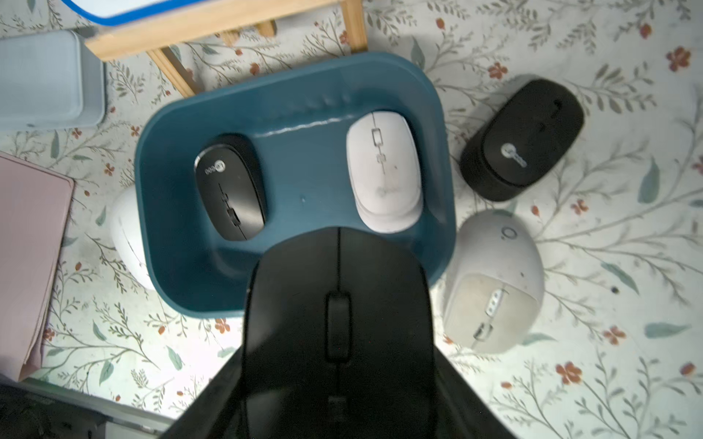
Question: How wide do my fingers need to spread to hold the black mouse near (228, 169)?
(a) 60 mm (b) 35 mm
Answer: (a)

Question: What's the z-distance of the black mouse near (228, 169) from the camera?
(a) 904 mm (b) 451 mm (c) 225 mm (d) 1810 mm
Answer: (c)

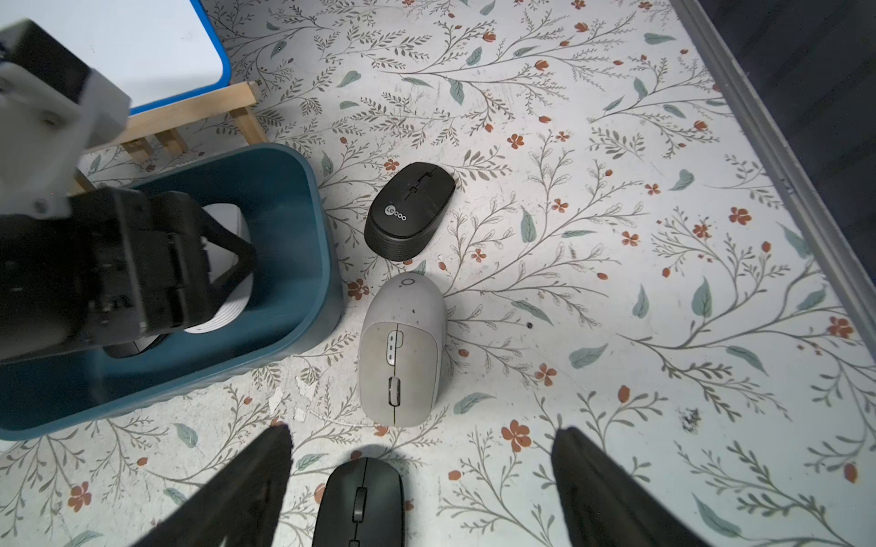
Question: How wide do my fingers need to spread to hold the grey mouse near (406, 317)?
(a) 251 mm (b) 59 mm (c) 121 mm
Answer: (b)

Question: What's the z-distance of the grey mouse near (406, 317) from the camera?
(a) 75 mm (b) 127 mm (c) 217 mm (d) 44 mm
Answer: (c)

